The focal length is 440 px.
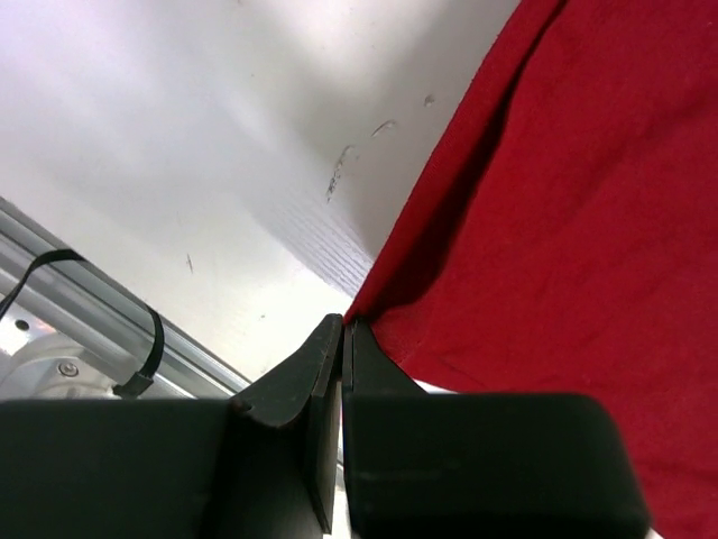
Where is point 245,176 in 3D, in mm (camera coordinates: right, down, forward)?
(-52, -44, 194)

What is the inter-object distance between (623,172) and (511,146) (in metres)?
0.052

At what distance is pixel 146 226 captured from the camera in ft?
0.672

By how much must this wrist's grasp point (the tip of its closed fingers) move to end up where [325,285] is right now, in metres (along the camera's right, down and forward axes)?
(-0.012, -0.011, 0.070)

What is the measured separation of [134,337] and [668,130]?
26.8 cm

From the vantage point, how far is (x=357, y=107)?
0.182 meters

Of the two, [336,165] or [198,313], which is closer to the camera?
[336,165]

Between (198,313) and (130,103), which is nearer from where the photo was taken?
(130,103)

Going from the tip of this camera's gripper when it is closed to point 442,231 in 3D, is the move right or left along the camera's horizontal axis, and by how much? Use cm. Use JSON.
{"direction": "right", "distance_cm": 4.0}

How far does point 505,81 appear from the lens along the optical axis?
168 mm

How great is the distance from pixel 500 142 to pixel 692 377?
16.9cm

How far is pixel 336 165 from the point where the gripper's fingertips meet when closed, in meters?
0.078

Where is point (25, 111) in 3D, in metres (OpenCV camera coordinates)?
(-0.141, -0.068, 0.181)

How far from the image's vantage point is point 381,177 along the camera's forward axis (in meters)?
0.195

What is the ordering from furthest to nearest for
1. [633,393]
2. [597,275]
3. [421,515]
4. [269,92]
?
[633,393]
[597,275]
[269,92]
[421,515]

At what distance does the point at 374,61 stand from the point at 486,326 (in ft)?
0.430

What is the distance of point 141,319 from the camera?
0.743 ft

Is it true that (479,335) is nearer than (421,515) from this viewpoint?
No

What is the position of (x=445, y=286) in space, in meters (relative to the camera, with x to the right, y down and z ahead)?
(0.039, 0.005, 0.203)

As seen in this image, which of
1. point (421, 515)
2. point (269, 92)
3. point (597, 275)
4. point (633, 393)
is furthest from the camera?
point (633, 393)

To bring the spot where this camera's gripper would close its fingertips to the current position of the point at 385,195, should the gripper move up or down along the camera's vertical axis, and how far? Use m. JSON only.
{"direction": "up", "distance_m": 0.052}

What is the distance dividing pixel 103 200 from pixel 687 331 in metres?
0.289

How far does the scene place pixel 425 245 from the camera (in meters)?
0.186

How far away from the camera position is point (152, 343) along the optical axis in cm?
23.2

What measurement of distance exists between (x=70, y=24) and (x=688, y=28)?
23.4cm

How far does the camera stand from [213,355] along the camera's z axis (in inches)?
9.41

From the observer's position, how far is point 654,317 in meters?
0.216
